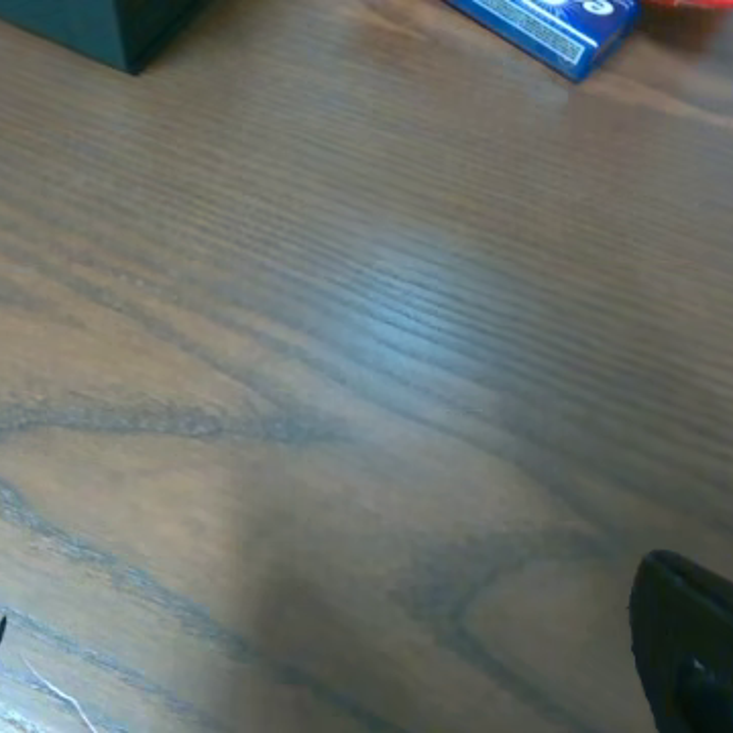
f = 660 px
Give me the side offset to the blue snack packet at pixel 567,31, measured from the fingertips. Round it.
right by 10 cm
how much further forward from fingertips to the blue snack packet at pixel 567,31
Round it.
22 cm
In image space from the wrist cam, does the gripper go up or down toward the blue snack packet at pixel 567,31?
up
